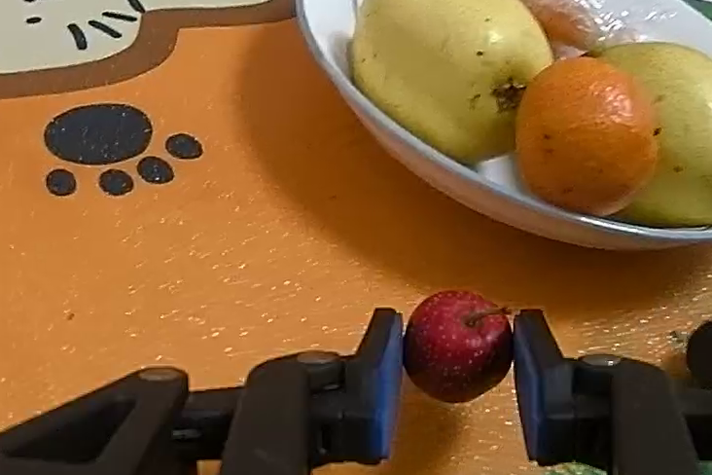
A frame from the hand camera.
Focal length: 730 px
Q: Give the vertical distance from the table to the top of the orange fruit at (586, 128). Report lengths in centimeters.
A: roughly 6.8cm
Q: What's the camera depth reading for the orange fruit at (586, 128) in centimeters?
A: roughly 18.3cm
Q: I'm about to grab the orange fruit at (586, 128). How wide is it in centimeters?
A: roughly 3.8cm
